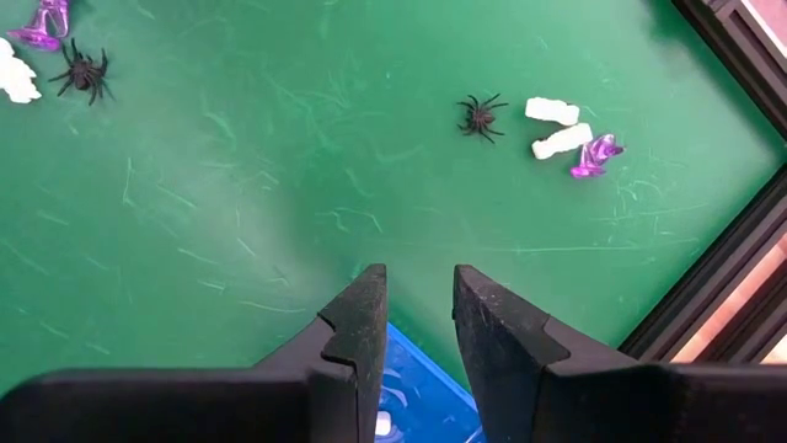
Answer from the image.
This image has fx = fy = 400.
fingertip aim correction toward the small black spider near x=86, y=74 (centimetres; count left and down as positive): (18.2, -5.3)
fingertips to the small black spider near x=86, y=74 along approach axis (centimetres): 14.0
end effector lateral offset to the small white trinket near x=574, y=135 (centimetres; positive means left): -10.4
